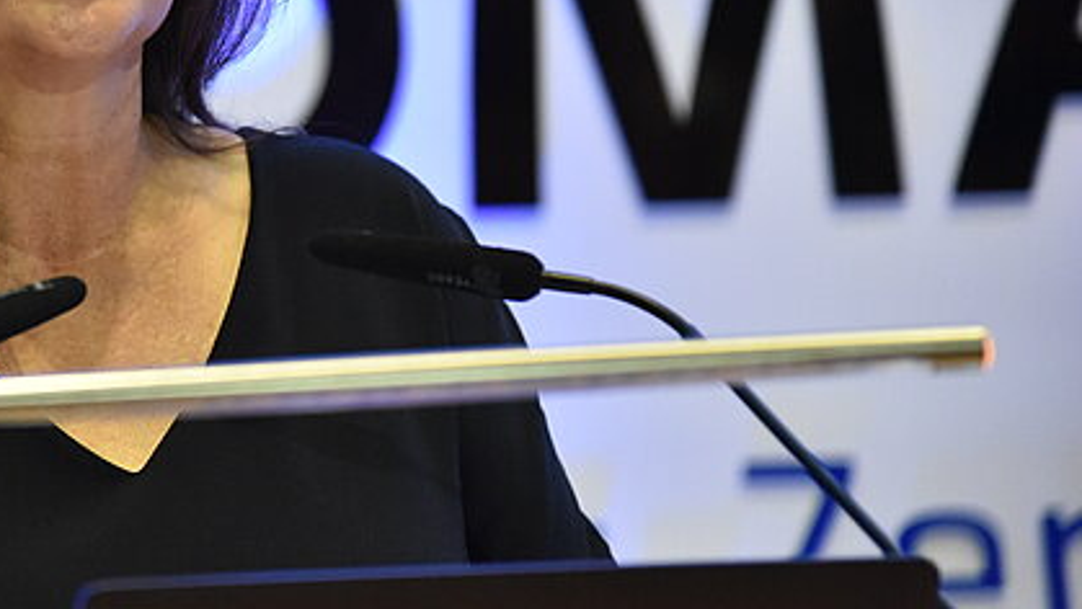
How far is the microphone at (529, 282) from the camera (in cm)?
306.2
